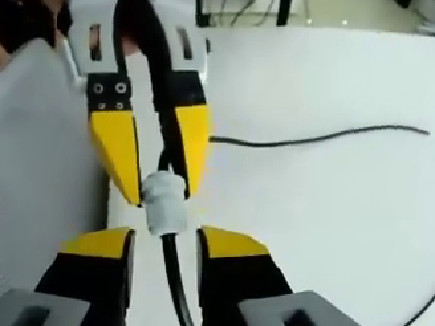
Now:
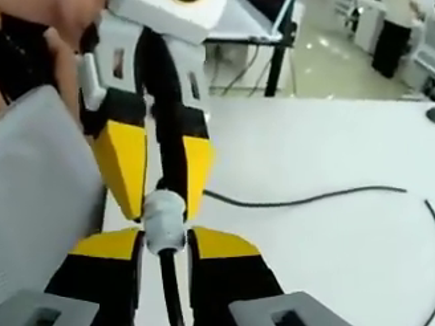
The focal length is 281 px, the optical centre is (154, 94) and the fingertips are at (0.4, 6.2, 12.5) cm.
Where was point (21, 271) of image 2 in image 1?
[32, 230]
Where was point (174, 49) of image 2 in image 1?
[159, 5]
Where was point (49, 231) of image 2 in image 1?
[57, 184]
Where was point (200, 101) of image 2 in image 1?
[193, 60]
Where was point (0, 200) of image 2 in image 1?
[5, 160]
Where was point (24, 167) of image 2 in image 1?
[25, 122]
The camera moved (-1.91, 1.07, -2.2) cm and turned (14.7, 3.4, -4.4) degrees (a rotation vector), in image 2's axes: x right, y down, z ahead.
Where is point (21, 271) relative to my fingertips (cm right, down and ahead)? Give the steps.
Match in image 1: (32, 230)
Lens distortion: too large to triangulate
Depth: about 22.4 cm
Right of the camera: about -13.7 cm
Down from the camera: about 18.2 cm
From the fingertips = (right, down, depth) - fingertips = (-13.7, 18.2, 22.4) - (0.4, 6.2, 12.5) = (-14.1, 12.0, 9.9) cm
Between the fingers? no
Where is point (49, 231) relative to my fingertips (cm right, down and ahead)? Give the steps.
Match in image 1: (57, 184)
Lens distortion: too large to triangulate
Depth: about 28.0 cm
Right of the camera: about -12.1 cm
Down from the camera: about 15.8 cm
From the fingertips = (right, down, depth) - fingertips = (-12.1, 15.8, 28.0) - (0.4, 6.2, 12.5) = (-12.5, 9.6, 15.5) cm
Between the fingers? no
